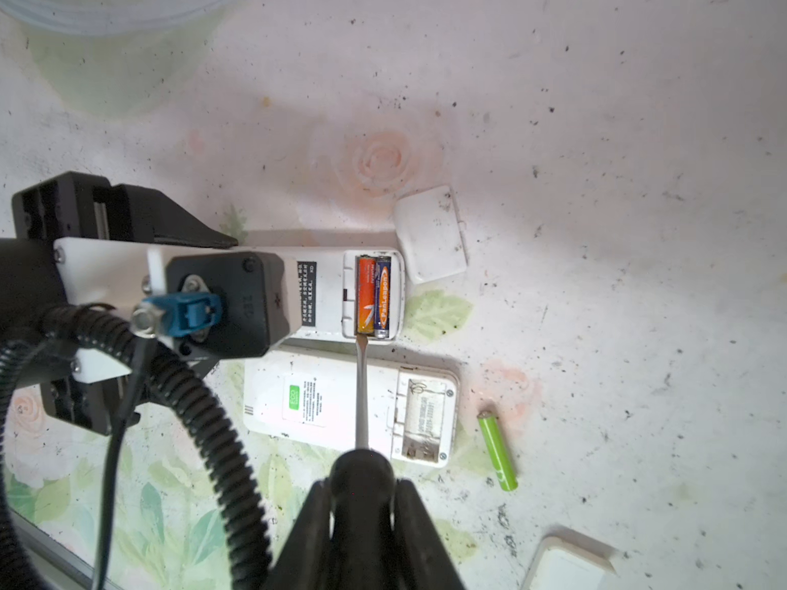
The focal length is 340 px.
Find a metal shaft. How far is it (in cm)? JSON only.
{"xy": [359, 340], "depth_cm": 19.8}
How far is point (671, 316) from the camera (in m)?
0.18
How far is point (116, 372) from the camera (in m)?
0.13
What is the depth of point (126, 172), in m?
0.26
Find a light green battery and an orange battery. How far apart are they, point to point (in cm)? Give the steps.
Light green battery: pixel (488, 420), depth ≈ 20.0 cm
Orange battery: pixel (366, 262), depth ≈ 20.2 cm
Gap across the image ≈ 11.2 cm
Depth gap = 20.2 - 20.0 = 0.2 cm
Distance = sqrt(gap across the image^2 + depth gap^2) = sqrt(11.2^2 + 0.2^2) = 11.2 cm
